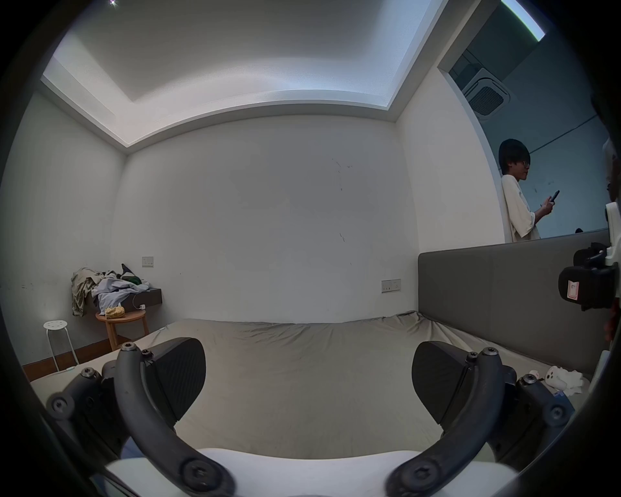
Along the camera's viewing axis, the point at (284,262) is 1354mm out.
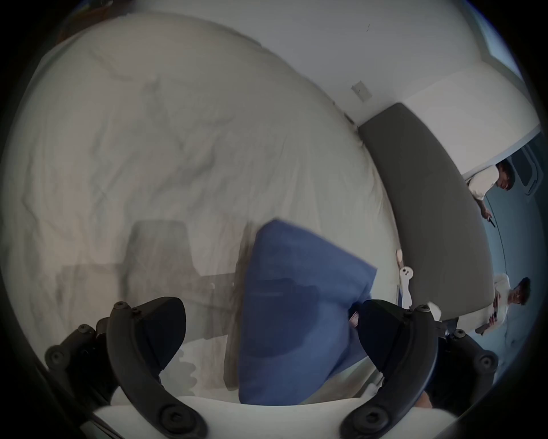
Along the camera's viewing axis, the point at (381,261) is 401mm out.
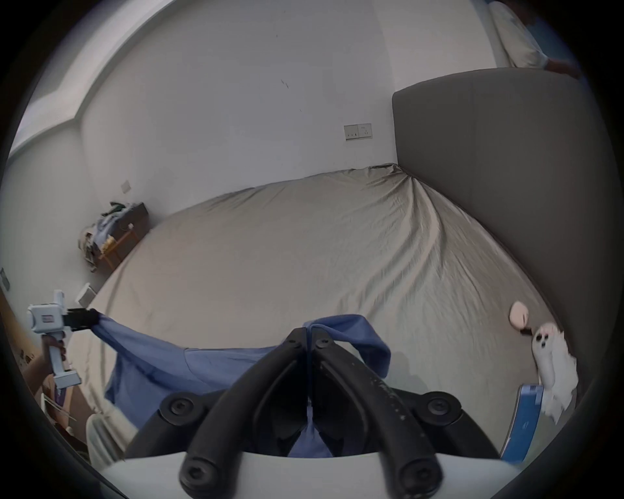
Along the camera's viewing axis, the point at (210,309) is 400mm out.
